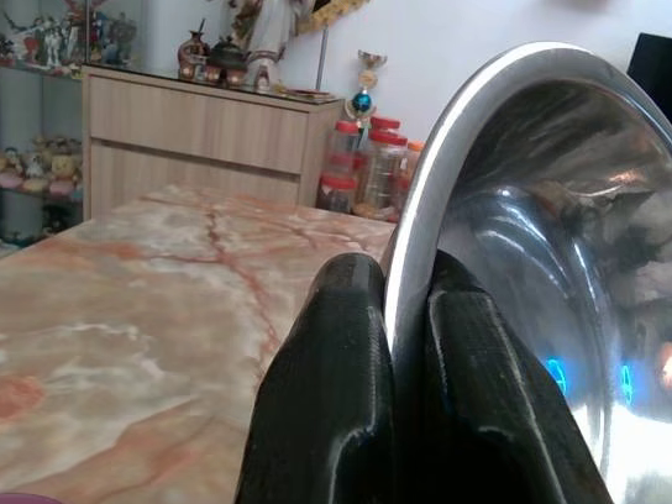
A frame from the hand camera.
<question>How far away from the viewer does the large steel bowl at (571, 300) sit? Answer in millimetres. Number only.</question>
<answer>172</answer>
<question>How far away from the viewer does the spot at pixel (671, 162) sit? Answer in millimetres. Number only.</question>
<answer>149</answer>
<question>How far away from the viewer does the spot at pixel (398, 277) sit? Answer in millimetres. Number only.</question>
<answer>75</answer>
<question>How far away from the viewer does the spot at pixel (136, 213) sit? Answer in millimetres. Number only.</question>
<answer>763</answer>
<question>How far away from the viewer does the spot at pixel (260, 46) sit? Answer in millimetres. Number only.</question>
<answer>1428</answer>
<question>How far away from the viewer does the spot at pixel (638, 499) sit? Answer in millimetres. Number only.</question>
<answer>160</answer>
